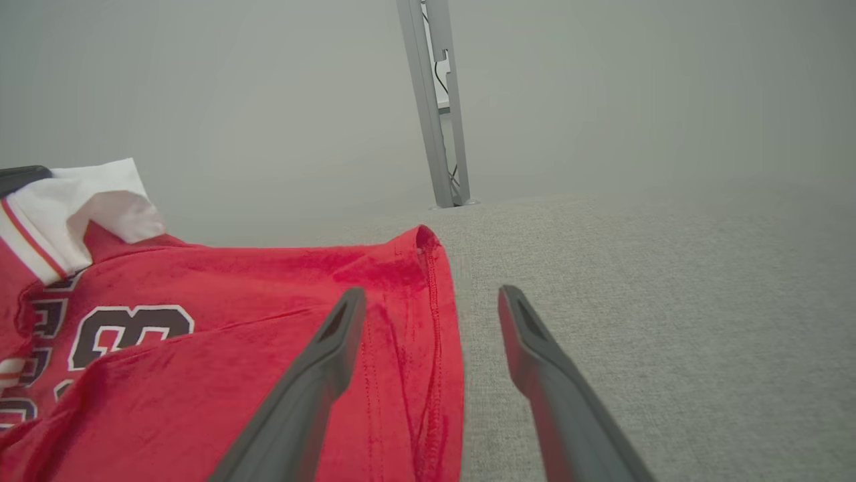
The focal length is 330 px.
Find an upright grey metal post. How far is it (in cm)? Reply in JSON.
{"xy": [434, 133], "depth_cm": 59.8}
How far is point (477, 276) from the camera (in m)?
0.238
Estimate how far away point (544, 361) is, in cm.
7.5
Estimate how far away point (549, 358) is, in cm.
7.5
